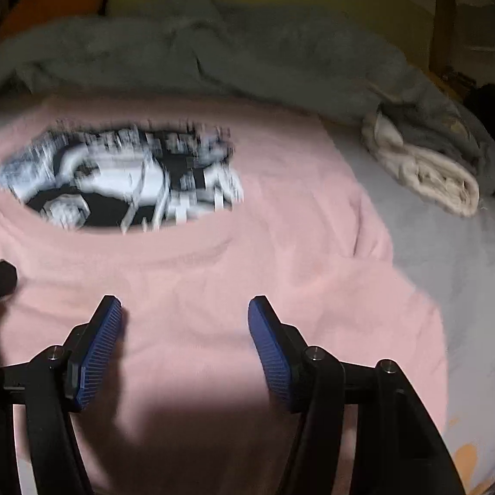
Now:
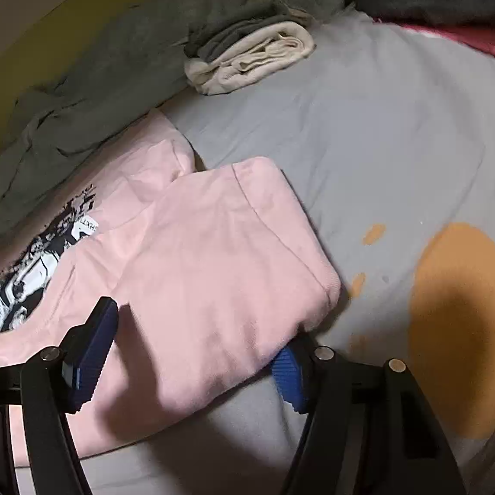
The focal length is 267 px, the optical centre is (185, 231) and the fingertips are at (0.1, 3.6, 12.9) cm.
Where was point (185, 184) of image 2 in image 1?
[387, 278]
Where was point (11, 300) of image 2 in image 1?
[65, 173]
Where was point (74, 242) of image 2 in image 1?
[200, 186]
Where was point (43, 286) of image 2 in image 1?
[130, 203]
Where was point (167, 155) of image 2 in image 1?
[354, 206]
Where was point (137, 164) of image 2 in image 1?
[307, 172]
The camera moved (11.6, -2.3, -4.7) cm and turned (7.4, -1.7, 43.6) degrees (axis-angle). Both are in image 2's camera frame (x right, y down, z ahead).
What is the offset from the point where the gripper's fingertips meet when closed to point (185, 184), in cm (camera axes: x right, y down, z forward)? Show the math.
Same point in image 1: (387, 278)
Lens distortion: too large to triangulate
Estimated depth ≈ 17.8 cm
Right of the camera = (x − centre x) × depth ÷ focal length = (185 − 185) × 17.8 ÷ 267 = 0.0 cm
Down from the camera = (y − centre y) × depth ÷ focal length = (184 − 231) × 17.8 ÷ 267 = -3.1 cm
Offset = (right, down, depth) − fingertips = (0.0, -3.1, 17.8) − (0.1, 3.6, 12.9) = (-0.1, -6.7, 4.9) cm
Is that point where the fingertips would close? no
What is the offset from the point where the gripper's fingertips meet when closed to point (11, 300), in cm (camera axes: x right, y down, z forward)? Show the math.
Same point in image 1: (65, 173)
Lens distortion: too large to triangulate
Estimated depth ≈ 27.3 cm
Right of the camera ≈ -21.8 cm
Down from the camera ≈ 8.5 cm
Offset = (right, down, depth) − fingertips = (-21.8, 8.5, 27.3) − (0.1, 3.6, 12.9) = (-21.9, 4.9, 14.4) cm
Is that point where the fingertips would close? no
